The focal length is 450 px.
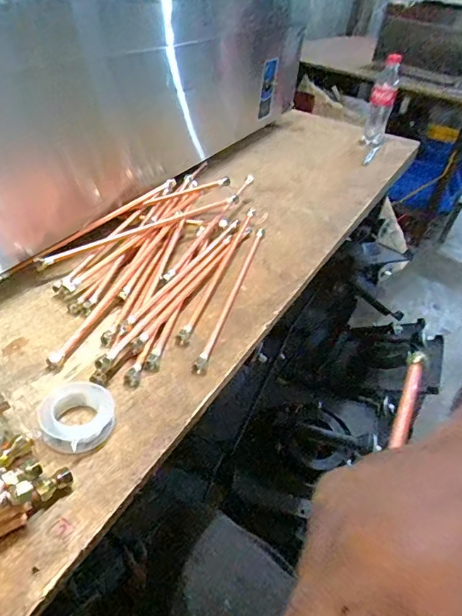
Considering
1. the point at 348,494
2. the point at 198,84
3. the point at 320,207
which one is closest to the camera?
the point at 348,494

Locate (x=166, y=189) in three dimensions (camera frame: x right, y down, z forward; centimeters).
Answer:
(-10.2, -18.8, 71.2)

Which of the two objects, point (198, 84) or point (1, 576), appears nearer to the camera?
point (1, 576)

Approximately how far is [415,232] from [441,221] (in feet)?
0.460

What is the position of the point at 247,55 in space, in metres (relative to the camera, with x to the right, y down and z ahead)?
(0.042, -0.651, 1.151)

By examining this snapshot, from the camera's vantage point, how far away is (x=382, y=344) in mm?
1264

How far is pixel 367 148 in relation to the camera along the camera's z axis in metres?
1.099

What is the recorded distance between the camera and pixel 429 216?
7.873 feet

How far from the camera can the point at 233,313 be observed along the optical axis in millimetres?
537

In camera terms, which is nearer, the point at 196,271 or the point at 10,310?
the point at 10,310

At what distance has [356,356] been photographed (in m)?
1.243

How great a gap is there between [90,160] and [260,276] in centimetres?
36.0

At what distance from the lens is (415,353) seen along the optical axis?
127.8cm

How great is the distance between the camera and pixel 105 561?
805 mm

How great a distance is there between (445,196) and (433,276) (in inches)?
16.84

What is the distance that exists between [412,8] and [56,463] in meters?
2.236

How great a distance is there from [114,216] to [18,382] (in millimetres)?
300

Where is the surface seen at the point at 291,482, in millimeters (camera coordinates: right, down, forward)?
(119, 346, 894)

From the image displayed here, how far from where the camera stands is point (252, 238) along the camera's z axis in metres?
0.678

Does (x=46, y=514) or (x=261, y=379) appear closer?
(x=46, y=514)

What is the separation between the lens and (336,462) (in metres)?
0.919

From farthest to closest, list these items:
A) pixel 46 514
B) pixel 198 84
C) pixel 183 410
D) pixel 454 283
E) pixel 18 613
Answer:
pixel 454 283 > pixel 198 84 > pixel 183 410 > pixel 46 514 > pixel 18 613

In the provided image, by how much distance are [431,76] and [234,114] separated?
130.2 cm
